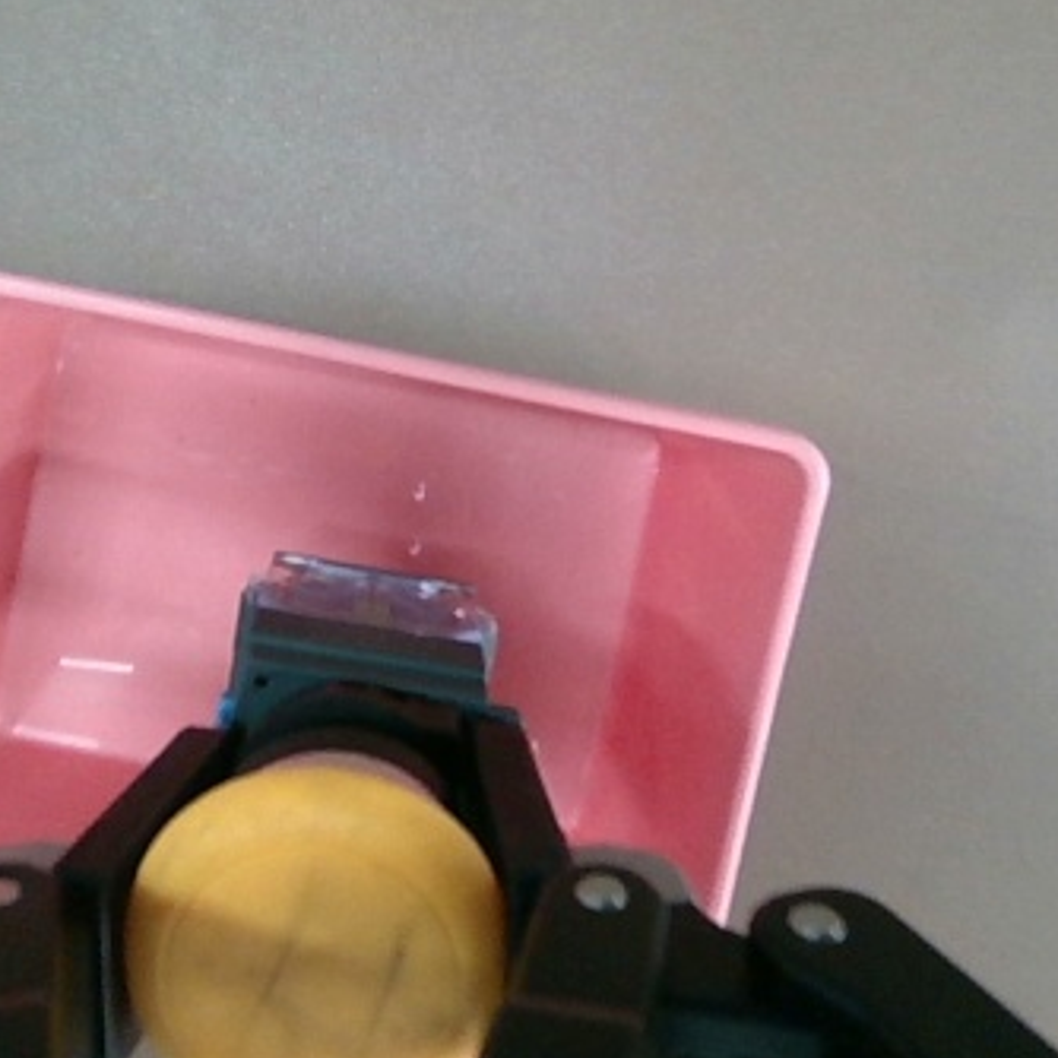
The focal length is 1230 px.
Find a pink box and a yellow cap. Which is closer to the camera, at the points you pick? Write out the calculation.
Pink box: at (93, 460), depth ≈ 25.3 cm
Yellow cap: at (318, 917), depth ≈ 11.8 cm
Compare the depths: 11.8 < 25.3
Answer: yellow cap
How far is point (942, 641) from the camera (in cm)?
26.8
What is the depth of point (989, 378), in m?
0.26
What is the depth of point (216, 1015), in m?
0.12
